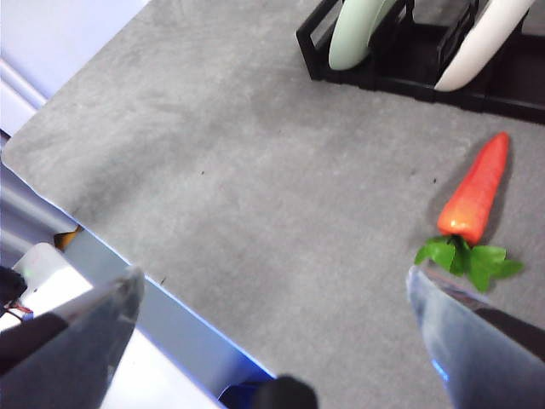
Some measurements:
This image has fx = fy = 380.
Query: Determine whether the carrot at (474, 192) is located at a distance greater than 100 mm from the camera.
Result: Yes
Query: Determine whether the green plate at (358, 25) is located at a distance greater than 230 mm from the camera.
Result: Yes
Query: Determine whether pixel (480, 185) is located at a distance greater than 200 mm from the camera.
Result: Yes
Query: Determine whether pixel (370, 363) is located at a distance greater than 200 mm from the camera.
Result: Yes
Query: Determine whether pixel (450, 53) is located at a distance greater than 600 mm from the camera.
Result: No
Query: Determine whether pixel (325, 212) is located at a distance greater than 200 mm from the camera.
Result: Yes
